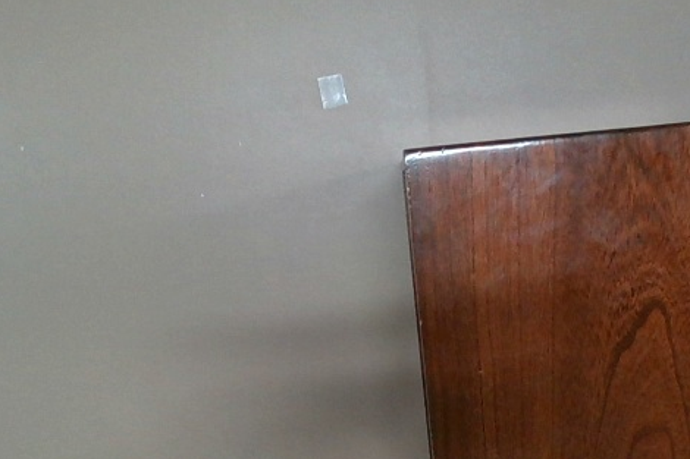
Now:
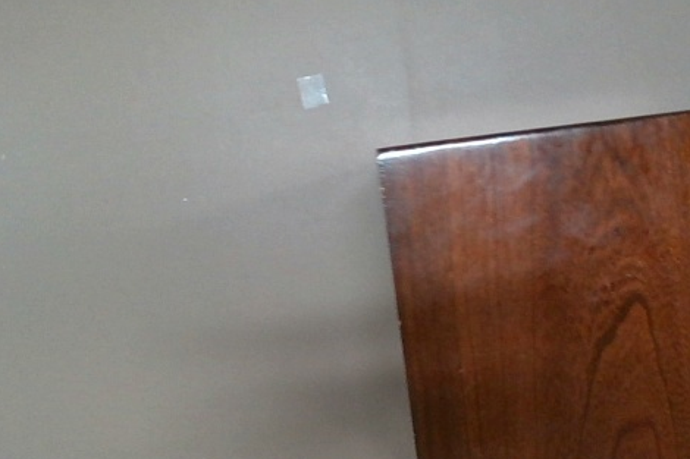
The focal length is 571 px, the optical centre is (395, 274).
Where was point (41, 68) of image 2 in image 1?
[63, 60]
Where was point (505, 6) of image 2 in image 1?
[526, 12]
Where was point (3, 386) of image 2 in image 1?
[14, 376]
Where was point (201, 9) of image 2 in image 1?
[224, 6]
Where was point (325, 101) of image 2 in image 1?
[344, 102]
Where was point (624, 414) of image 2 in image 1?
[640, 419]
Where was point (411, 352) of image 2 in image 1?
[431, 352]
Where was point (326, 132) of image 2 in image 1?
[345, 132]
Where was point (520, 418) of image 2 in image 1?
[537, 420]
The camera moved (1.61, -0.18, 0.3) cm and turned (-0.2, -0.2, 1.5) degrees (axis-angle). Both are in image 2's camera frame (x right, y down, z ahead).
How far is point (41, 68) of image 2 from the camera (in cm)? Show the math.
In image 1: (63, 60)
Lens distortion: small
Without the rotation = (63, 60) rotated by (0.2, 0.2, -1.5) degrees = (60, 67)
Disparity in x = 60 − 41 = 19 px
Pixels from centre = 60 − 395 = -335 px
Depth = (focal length × move right − pixels from centre × move ahead) / disparity = (571 × 1.61 − (-335) × 0.3) / 19 = (919.31 − (-100.5)) / 19 = 1019.81 / 19 = 53.7 cm
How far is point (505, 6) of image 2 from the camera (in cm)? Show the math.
In image 1: (526, 12)
Lens distortion: small
Without the rotation = (526, 12) rotated by (0.2, 0.2, -1.5) degrees = (521, 6)
Disparity in x = 521 − 505 = 16 px
Pixels from centre = 521 − 395 = 126 px
Depth = (focal length × move right − pixels from centre × move ahead) / disparity = (571 × 1.61 − 126 × 0.3) / 16 = (919.31 − 37.8) / 16 = 881.51 / 16 = 55.1 cm
